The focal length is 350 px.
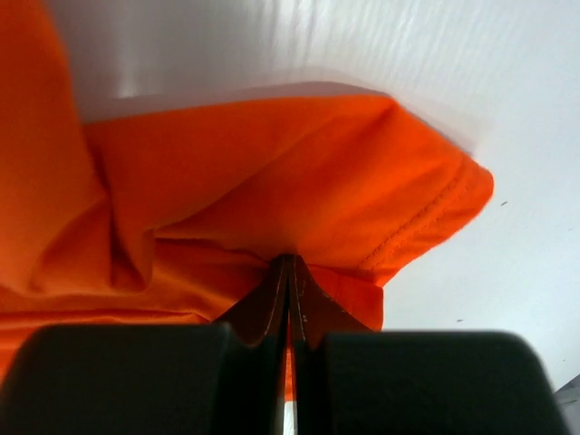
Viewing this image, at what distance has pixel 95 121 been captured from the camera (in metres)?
0.106

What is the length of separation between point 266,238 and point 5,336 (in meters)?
0.113

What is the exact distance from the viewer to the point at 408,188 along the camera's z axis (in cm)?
14.2

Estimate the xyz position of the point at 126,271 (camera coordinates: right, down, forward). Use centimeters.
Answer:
(-6.1, 1.9, 13.1)

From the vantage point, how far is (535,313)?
0.785 ft

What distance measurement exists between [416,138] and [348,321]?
0.080 m

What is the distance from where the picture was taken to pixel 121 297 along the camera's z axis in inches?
5.53

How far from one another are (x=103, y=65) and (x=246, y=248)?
7.9 cm

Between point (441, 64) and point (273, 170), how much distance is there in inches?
2.58

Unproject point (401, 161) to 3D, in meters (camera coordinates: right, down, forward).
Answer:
(0.043, -0.023, 0.134)

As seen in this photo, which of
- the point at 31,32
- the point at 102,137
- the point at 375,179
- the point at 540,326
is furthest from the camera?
the point at 540,326

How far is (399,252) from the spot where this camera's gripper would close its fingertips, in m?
0.052

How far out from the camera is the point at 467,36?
10.7cm

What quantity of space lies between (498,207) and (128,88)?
158mm

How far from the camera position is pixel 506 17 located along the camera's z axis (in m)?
0.106

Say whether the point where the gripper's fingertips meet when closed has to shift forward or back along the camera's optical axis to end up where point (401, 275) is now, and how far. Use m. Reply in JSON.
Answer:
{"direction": "forward", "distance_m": 0.027}

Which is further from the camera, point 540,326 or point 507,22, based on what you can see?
point 540,326

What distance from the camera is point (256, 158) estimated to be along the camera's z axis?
0.121m

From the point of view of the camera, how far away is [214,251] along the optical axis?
141 millimetres

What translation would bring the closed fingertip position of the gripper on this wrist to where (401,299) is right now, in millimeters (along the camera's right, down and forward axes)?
(63, 26, 42)

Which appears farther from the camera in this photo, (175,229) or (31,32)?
(175,229)

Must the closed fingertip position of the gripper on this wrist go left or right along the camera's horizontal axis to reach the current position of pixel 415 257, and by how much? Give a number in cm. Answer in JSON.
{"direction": "right", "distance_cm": 6.0}

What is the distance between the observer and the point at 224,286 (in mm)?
144

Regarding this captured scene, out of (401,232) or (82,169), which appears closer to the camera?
(82,169)

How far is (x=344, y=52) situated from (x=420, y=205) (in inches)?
2.84

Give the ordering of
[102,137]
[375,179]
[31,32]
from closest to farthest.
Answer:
[31,32]
[102,137]
[375,179]

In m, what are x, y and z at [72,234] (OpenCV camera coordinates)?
(-0.074, 0.005, 0.119)
